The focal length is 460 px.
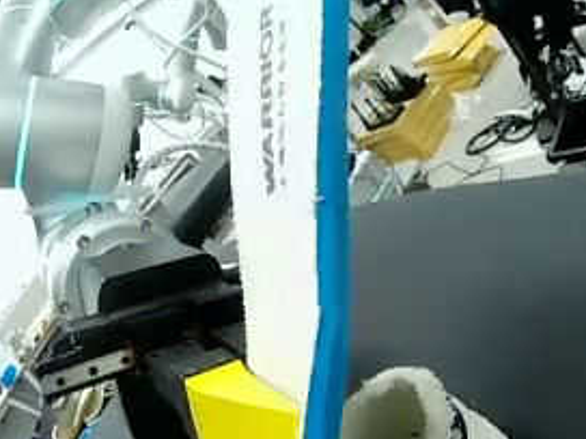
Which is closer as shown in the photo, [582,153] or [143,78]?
[582,153]

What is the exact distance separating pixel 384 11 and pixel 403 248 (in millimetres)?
6153

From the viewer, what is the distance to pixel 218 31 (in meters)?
1.599

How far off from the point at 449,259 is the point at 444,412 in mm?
146

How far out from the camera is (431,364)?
207 millimetres

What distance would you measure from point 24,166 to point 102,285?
17.1 centimetres

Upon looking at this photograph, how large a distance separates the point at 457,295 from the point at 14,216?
4.797 m

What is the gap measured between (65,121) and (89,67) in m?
4.922

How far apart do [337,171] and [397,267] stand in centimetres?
21.7

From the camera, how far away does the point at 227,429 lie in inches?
4.75

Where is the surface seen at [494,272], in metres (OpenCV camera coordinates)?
(0.105, 0.025, 0.221)

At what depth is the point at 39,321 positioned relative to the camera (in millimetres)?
3872

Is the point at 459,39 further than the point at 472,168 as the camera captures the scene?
Yes

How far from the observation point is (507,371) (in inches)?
6.74

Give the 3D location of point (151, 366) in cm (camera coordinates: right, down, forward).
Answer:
(-5.4, 5.4, 15.9)

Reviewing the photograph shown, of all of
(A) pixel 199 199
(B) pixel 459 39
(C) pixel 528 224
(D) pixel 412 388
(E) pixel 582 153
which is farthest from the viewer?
(B) pixel 459 39

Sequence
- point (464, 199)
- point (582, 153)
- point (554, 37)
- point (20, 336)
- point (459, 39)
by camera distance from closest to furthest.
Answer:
point (464, 199) < point (582, 153) < point (554, 37) < point (459, 39) < point (20, 336)

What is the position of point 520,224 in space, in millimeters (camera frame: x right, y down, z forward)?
(126, -1, 232)

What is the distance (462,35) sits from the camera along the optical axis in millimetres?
2583

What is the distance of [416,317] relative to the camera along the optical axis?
24.3 centimetres

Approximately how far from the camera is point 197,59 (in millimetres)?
1392

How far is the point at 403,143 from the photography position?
2.168 metres

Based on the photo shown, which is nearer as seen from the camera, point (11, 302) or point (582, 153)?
point (582, 153)
